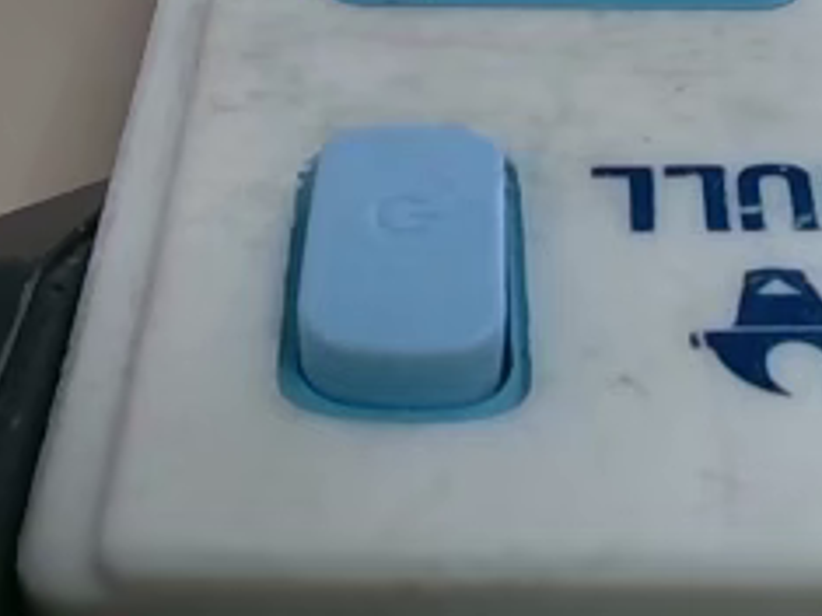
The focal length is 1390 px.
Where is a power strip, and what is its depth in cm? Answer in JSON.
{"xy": [568, 141], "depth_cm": 8.4}
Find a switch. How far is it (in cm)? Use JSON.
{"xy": [404, 292], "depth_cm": 7.0}
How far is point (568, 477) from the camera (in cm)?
6.6
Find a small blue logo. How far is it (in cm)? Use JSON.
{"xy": [778, 309], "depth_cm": 7.3}
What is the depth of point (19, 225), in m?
0.091
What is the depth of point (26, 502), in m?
0.068
